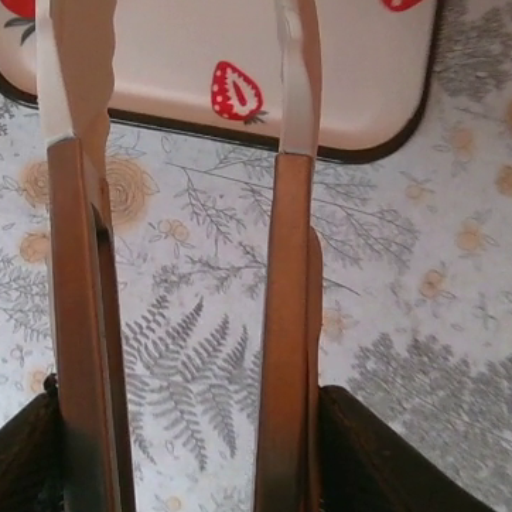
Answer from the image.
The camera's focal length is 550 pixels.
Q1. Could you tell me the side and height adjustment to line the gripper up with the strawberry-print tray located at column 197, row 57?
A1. 0.3 inches right, 0.6 inches up

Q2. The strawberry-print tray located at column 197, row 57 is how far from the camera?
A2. around 13.0 inches

